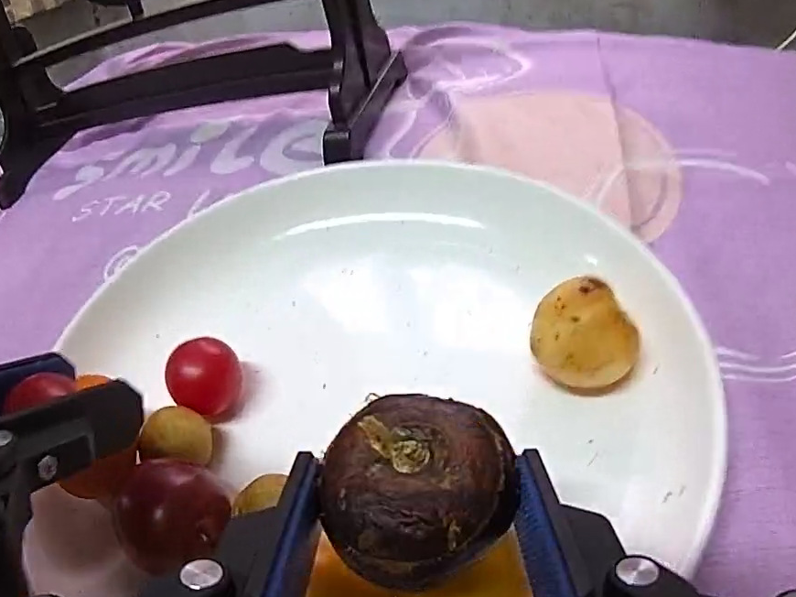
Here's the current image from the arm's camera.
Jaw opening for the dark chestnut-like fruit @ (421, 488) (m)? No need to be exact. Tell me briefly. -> 0.04 metres or so.
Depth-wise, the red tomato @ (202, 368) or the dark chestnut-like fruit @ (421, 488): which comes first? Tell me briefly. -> Should be the dark chestnut-like fruit.
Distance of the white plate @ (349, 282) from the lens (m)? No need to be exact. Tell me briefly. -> Depth: 0.25 metres.
